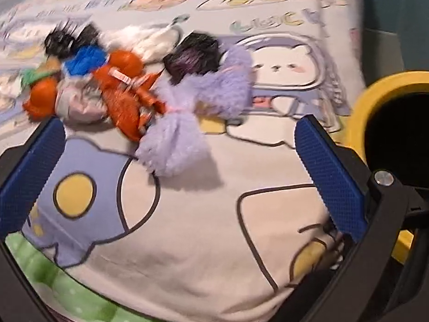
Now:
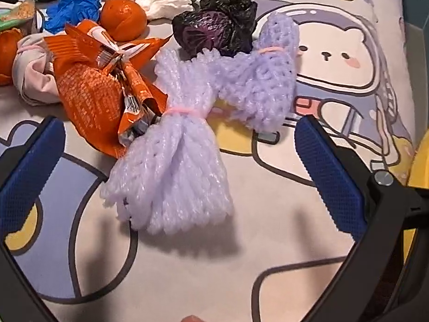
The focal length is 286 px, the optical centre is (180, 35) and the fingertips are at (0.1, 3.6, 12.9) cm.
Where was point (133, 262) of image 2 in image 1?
[158, 200]
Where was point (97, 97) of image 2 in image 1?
[125, 106]
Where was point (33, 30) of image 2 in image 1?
[63, 77]
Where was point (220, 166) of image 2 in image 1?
[204, 138]
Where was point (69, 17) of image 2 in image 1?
[87, 67]
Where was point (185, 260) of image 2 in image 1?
[189, 194]
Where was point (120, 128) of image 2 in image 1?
[140, 124]
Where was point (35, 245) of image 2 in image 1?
[93, 205]
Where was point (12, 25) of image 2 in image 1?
[46, 75]
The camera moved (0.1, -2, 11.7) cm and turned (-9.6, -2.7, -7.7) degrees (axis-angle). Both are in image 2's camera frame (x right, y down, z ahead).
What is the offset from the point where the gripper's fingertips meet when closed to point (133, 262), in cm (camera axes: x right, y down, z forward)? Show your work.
Match in image 1: (158, 200)
Lens distortion: too large to triangulate
Depth ≈ 11.0 cm
Right of the camera ≈ -2.4 cm
Down from the camera ≈ 11.6 cm
From the fingertips = (right, down, depth) - fingertips = (-2.4, 11.6, 11.0) - (0.1, 3.6, 12.9) = (-2.5, 8.0, -1.9) cm
Is that point where the fingertips would close? no
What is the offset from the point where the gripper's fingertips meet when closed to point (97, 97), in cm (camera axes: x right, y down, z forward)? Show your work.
Match in image 1: (125, 106)
Lens distortion: small
With the camera's turn undone = (125, 106) rotated by (9.6, 2.7, 7.7) degrees = (134, 50)
Shift in y = 50 - 97 = -47 px
Pixels from centre = 50 - 35 = 15 px
Depth = (focal length × move down - pixels from centre × move ahead) / shift = (286 × (-2) - 15 × 11.7) / (-47) = (-572 - 175.5) / (-47) = -747.5 / (-47) = 15.9 cm
Right of the camera ≈ -4.9 cm
Down from the camera ≈ 3.6 cm
From the fingertips = (right, down, depth) - fingertips = (-4.9, 3.6, 15.9) - (0.1, 3.6, 12.9) = (-5.0, 0.0, 3.0) cm
Is that point where the fingertips would close? no
